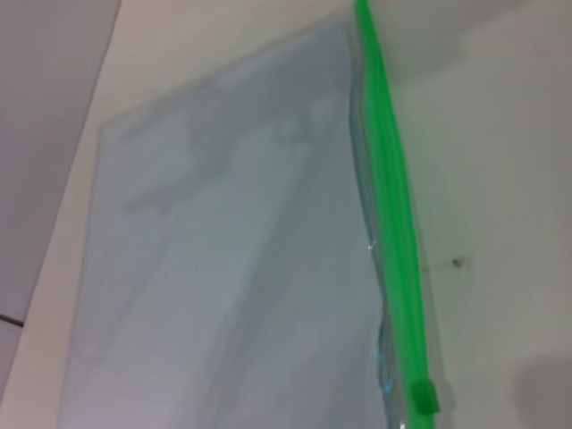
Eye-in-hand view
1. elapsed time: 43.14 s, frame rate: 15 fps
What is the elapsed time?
43.14 s
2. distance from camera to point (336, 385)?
About 25.2 cm
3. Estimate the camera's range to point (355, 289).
About 26.9 cm
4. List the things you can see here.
Clear bag, green zip strip, green slider, pale surface, small dark mark
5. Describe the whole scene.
A clear, flat plastic bag with a bright green zip strip along its right side lies on a pale surface. A small green slider sits near the lower end of the strip. Soft shadows and reflections fall across the scene, and there is a small dark mark on the surface to the right.
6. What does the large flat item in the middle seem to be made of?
It seems to be made of thin, see-through plastic.
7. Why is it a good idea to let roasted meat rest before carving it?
Resting helps the meat hold on to its juices when it is cut.
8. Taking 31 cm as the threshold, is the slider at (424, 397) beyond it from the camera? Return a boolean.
False
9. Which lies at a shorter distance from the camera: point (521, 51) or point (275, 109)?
Point (521, 51)
